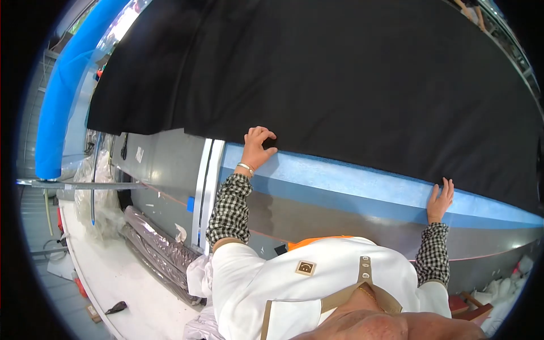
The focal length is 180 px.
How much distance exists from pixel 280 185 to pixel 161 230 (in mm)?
1944

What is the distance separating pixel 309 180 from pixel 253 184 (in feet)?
0.61

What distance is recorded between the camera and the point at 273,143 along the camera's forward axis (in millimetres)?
558

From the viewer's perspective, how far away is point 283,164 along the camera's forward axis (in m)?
0.56

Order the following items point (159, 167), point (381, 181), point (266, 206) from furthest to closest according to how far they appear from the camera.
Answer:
point (159, 167) → point (266, 206) → point (381, 181)

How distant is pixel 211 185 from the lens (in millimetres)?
585

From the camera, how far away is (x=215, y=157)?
587 millimetres

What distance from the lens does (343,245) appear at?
29.4 cm

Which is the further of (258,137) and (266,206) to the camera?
(266,206)

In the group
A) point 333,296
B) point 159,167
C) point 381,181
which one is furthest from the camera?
point 159,167

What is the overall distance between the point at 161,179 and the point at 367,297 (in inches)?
33.53

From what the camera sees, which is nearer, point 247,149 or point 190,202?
point 247,149

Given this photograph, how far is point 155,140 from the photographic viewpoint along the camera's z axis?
70.1 centimetres

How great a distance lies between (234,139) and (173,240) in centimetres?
158.0

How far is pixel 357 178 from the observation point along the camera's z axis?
50.2 cm

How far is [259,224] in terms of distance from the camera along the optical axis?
22.28 inches

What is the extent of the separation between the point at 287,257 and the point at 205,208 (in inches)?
16.74

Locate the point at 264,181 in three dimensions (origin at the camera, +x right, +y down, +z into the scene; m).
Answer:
(-0.067, 0.044, 0.567)

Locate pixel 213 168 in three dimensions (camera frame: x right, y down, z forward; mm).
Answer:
(-254, 4, 588)

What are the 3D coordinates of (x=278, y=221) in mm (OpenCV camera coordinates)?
(-21, 175, 553)

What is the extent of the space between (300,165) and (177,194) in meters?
0.52

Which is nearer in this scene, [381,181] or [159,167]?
[381,181]

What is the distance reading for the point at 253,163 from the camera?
19.35 inches
